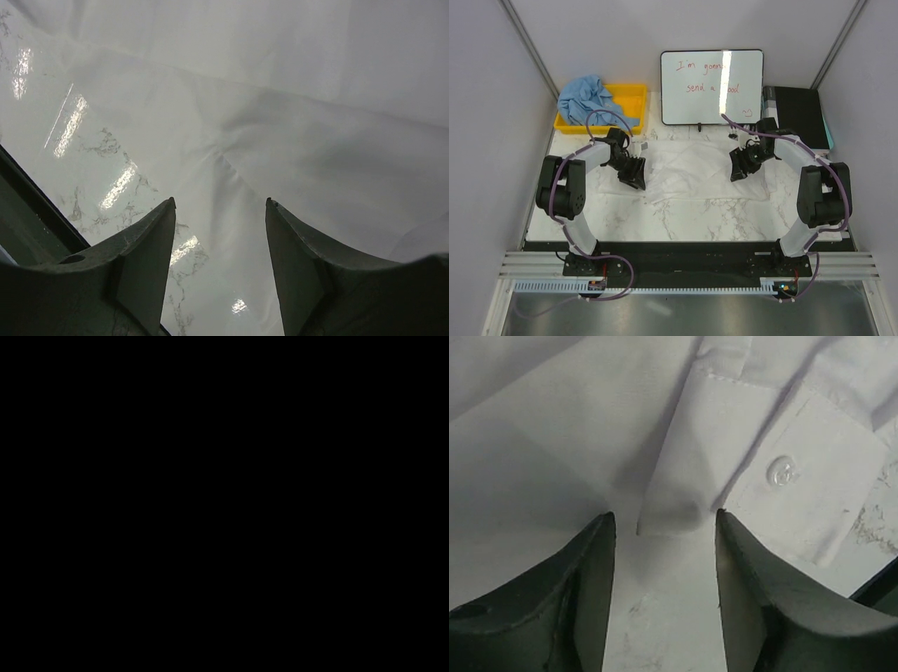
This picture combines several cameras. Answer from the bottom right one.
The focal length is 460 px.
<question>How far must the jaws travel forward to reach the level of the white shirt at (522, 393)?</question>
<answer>1 centimetre in the pointing direction.</answer>
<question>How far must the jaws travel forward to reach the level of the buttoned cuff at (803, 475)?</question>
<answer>4 centimetres in the pointing direction.</answer>
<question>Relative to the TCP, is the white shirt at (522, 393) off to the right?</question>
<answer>No.</answer>
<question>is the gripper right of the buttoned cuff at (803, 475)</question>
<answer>No.</answer>
